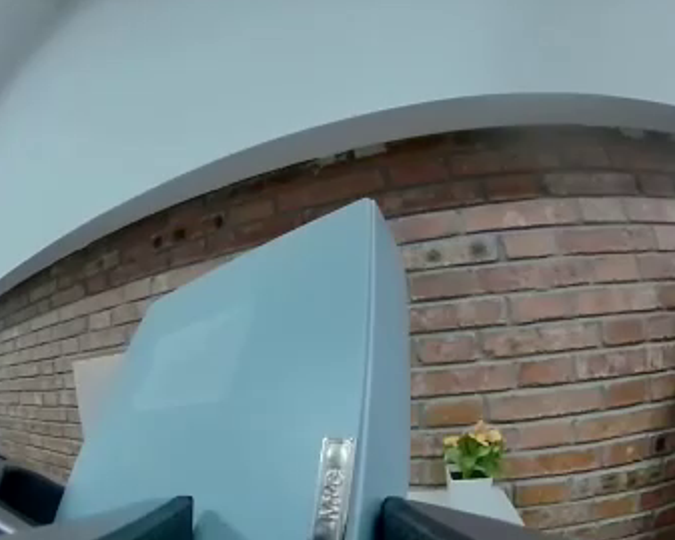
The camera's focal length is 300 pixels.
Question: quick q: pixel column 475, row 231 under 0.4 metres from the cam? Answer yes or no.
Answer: no

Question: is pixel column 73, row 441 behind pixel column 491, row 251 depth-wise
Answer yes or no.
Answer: yes

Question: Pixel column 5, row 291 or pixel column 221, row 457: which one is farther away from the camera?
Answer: pixel column 5, row 291

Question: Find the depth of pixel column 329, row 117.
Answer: around 0.536 metres

